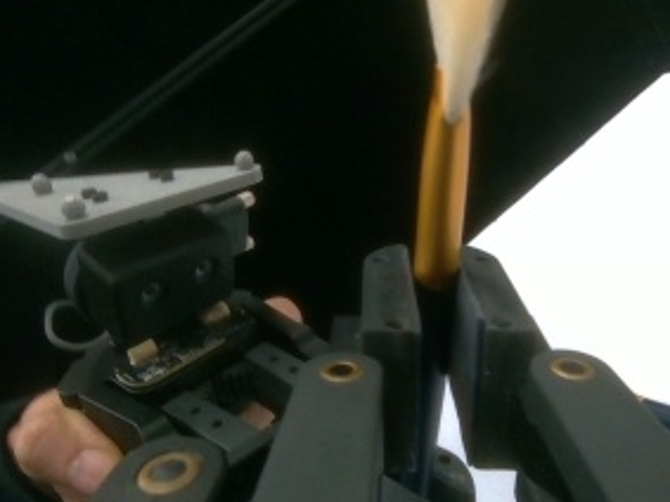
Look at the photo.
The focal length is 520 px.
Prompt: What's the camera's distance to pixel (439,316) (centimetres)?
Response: Maybe 9.5 centimetres.

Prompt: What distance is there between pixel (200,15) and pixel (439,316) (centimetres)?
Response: Best guess: 91.5 centimetres.

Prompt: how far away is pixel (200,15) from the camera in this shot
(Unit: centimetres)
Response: Roughly 87.8 centimetres from the viewpoint.

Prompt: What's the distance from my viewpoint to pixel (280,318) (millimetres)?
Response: 185 millimetres.

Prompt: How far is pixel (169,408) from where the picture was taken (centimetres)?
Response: It's 14.9 centimetres away.

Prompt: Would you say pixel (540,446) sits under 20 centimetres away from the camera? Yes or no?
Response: yes

